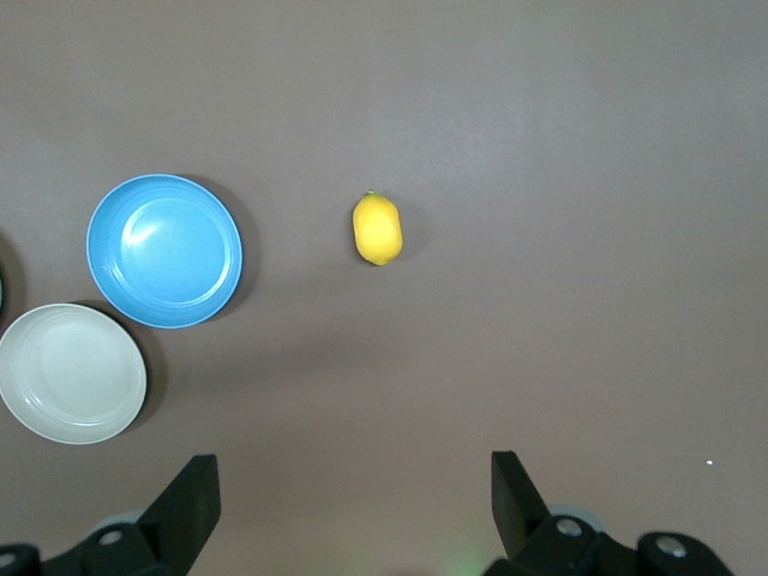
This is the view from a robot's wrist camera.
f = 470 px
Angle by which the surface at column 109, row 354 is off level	4°
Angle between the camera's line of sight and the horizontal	80°
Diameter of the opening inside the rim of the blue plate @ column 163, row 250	18 centimeters
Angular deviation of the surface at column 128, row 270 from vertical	81°
